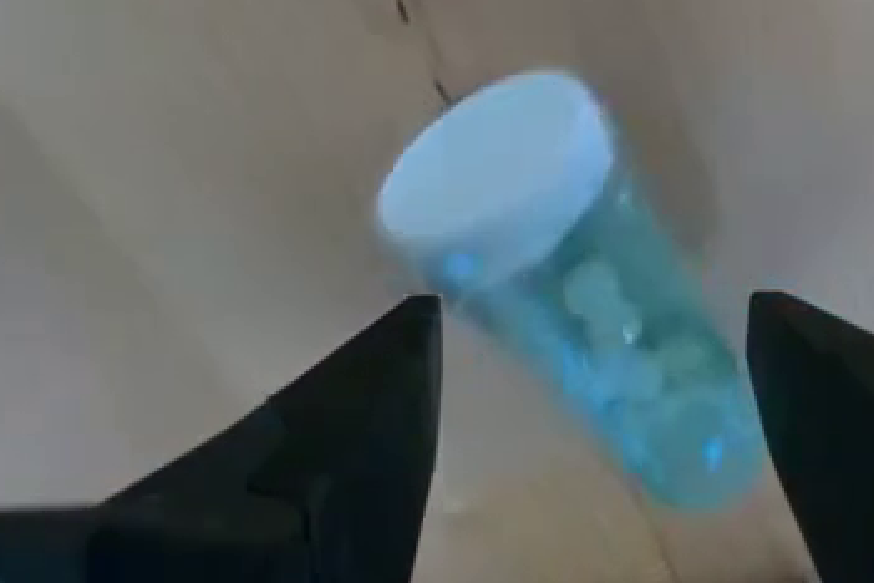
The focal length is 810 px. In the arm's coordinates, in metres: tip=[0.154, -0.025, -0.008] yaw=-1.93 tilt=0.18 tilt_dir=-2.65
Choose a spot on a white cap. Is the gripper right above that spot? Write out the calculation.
White cap: pixel (449, 203)
Where the gripper would land: (594, 303)
Offset right in the picture ≈ -0.019 m
Offset up in the picture ≈ 0.020 m
Picture right, in the arm's axes = (cos(yaw), sin(yaw)) = (cos(-1.93), sin(-1.93)) = (-0.352, -0.936)
Picture up, in the arm's axes = (-sin(yaw), cos(yaw)) = (0.936, -0.352)
Move = offset right × picture right + offset up × picture up = -0.019 × (-0.352, -0.936) + 0.020 × (0.936, -0.352) = (0.025, 0.011) m
New position = tip + move = (0.154, -0.025) + (0.025, 0.011) = (0.179, -0.014) m
Distance to move = √(0.025² + 0.011²) = 0.027 m
Lined up (within 0.02 m)? 0.027 ≥ 0.02, so no
